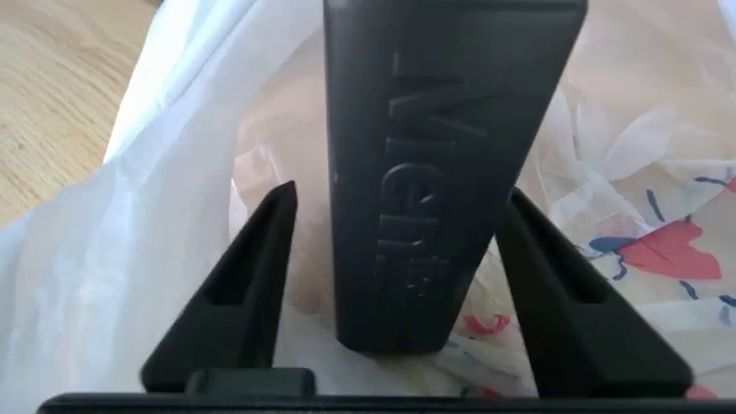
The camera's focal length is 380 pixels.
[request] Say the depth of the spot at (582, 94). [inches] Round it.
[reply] Estimated at 8 in.
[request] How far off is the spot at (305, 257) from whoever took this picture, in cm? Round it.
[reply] Maybe 13 cm.
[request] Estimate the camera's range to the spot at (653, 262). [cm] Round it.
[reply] I'd say 14 cm.
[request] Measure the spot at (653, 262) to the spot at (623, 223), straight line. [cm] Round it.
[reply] I'd say 2 cm.
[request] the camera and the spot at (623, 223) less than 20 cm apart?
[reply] Yes.
